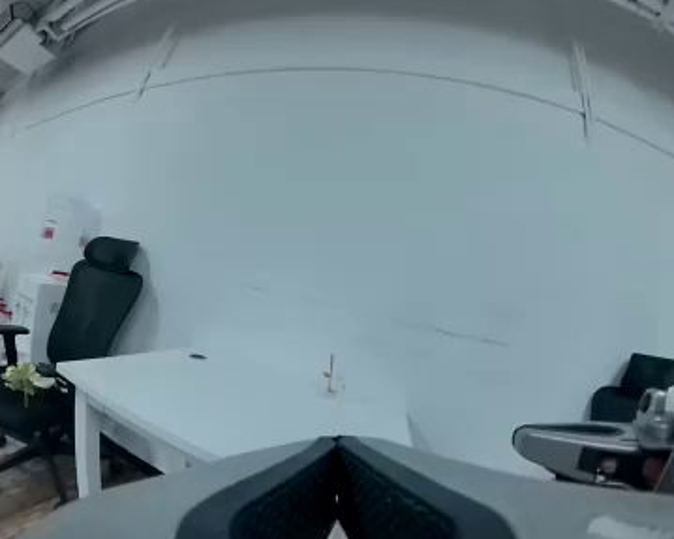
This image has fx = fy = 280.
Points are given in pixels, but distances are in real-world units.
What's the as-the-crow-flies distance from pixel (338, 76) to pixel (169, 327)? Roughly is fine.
Looks like 56 inches.
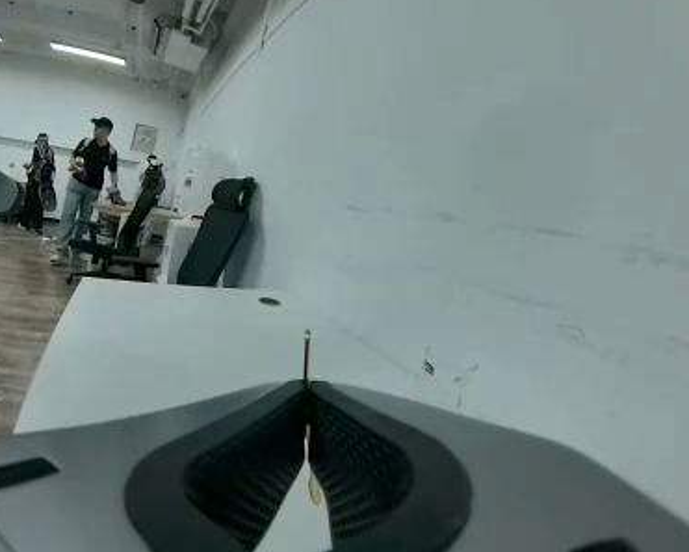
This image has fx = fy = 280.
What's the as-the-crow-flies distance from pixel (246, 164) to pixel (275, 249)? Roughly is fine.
Looks like 28 inches.
